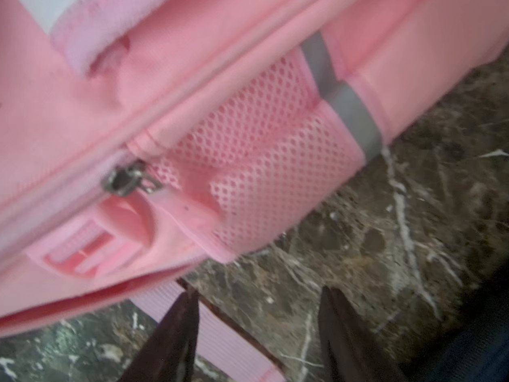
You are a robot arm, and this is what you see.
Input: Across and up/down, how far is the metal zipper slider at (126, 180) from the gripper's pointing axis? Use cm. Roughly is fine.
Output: It's 4 cm to the left and 4 cm up.
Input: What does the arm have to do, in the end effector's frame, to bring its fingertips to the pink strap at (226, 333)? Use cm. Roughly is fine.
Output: Measured from the fingertips in the tool frame, the pink strap at (226, 333) lies 2 cm to the left, 8 cm down and 4 cm forward.
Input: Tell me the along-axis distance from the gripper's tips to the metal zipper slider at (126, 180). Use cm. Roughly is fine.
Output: Estimated 1 cm.
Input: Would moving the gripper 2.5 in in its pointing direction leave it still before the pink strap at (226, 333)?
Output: no
